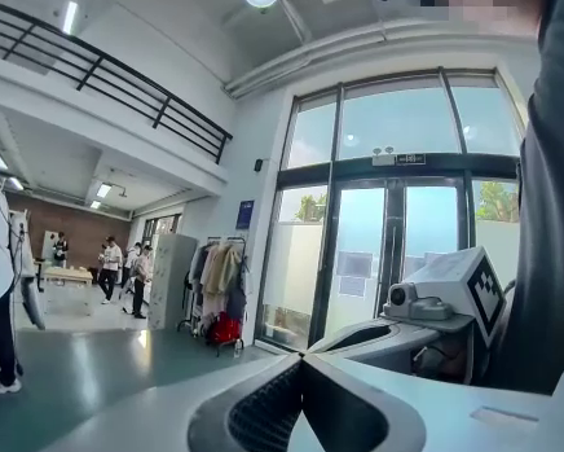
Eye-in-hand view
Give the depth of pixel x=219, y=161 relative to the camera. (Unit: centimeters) That's 363.4 centimeters.
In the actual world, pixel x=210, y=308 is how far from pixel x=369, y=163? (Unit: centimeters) Looks like 274.4 centimeters.
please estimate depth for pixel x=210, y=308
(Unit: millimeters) It's 2352 millimeters away.
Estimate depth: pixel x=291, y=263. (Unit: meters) I'd estimate 2.639 meters.
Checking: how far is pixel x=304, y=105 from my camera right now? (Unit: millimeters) 3349 millimeters or so.
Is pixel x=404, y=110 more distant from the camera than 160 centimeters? yes
